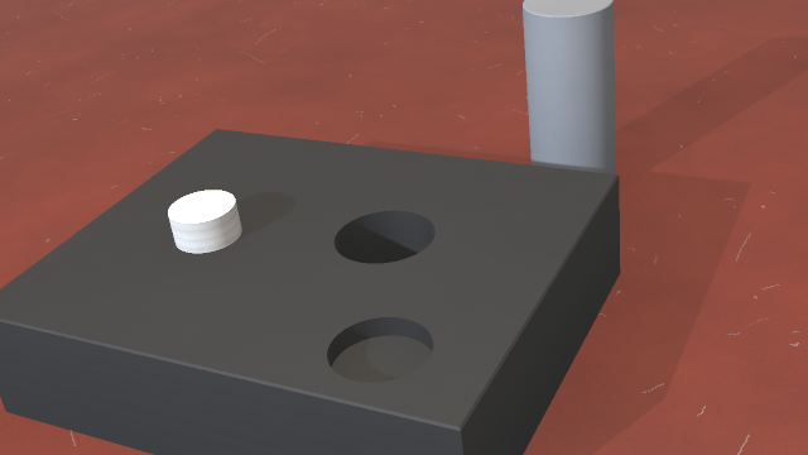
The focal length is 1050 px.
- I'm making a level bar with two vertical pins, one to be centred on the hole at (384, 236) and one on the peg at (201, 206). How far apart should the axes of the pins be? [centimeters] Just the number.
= 4.8
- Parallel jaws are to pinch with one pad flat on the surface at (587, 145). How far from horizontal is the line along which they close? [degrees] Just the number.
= 0
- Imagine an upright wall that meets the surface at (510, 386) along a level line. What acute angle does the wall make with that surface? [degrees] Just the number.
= 0
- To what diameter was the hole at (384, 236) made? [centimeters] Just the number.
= 2.6
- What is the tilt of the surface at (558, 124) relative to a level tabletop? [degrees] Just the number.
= 90
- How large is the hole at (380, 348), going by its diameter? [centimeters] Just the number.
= 2.3
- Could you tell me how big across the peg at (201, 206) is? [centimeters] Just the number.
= 1.8
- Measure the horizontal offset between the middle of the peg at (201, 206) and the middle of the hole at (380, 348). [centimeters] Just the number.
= 7.4
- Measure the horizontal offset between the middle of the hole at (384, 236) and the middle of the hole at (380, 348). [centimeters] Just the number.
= 4.8
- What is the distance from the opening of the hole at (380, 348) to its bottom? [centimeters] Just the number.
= 0.5
